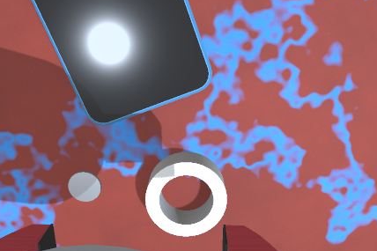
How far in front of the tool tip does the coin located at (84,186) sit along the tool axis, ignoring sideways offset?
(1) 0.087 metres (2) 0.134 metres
1

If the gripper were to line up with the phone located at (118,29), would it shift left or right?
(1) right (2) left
2

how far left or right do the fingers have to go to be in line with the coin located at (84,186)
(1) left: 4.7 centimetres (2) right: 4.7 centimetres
1

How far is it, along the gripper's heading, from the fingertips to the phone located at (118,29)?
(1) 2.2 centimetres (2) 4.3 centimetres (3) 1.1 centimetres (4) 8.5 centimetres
4

